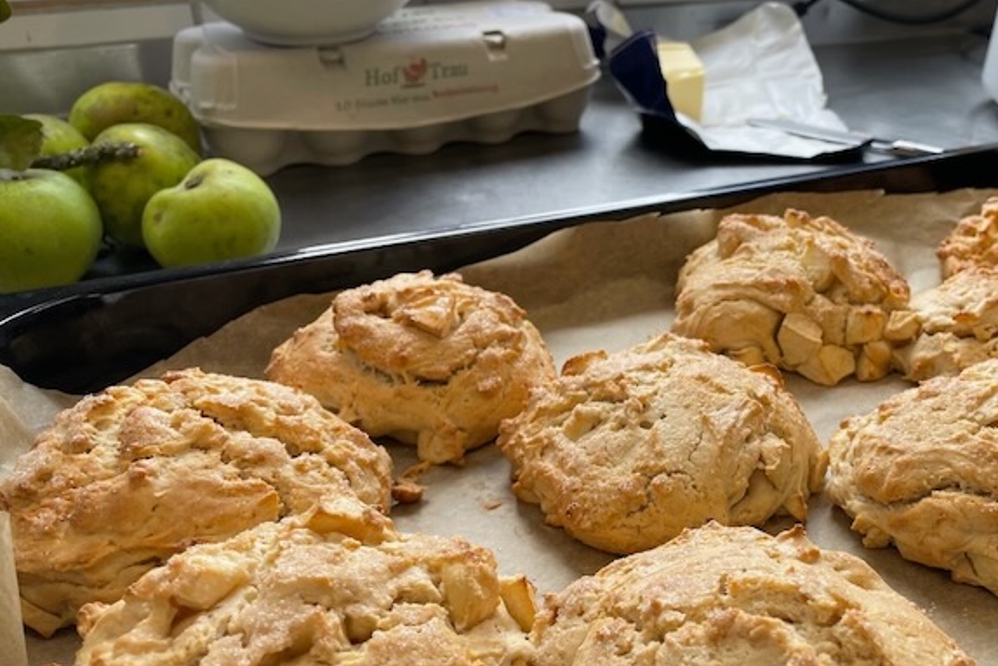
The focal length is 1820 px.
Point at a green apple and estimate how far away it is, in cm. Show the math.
Position in the image: (212, 216)
Opposite edges: (143, 233), (277, 200)
Apparent size = sqrt((277 - 143)^2 + (233 - 200)^2) = 138 px
Actual size: about 6.5 cm
Depth = focal length * actual size / apparent size = 1820 * 6.5 / 138 = 85.7 cm
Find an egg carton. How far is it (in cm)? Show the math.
Position in the image: (390, 84)
Opposite edges: (185, 101), (598, 66)
Apparent size = sqrt((598 - 185)^2 + (101 - 66)^2) = 414 px
Actual size: about 23.0 cm
Depth = focal length * actual size / apparent size = 1820 * 23.0 / 414 = 101.1 cm
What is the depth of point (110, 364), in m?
0.808
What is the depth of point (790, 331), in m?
0.880
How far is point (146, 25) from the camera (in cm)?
105.2
